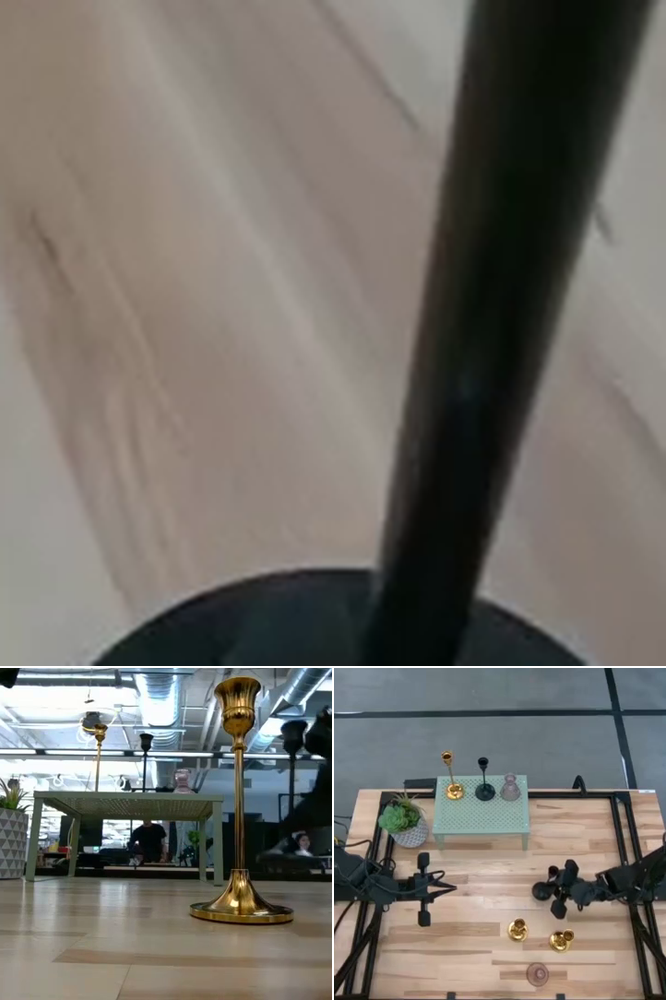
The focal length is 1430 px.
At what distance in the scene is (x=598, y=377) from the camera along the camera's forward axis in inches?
8.44

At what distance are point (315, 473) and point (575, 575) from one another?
1.56 inches

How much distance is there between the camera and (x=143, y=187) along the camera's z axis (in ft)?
0.81

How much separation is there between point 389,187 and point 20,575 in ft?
0.30

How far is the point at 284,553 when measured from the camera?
199 mm

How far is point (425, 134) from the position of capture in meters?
0.25

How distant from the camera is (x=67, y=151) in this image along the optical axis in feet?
0.84

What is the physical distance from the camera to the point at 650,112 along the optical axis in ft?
0.81

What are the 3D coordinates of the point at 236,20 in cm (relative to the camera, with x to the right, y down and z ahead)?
(-1.9, -5.9, 27.5)

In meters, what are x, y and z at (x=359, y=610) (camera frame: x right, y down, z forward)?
(0.002, 0.019, 0.099)

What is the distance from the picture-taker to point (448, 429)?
7.0 cm

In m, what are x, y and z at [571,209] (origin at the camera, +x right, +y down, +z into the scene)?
(0.010, -0.005, 0.061)

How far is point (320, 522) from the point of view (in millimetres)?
201

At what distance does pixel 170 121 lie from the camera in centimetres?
25.8
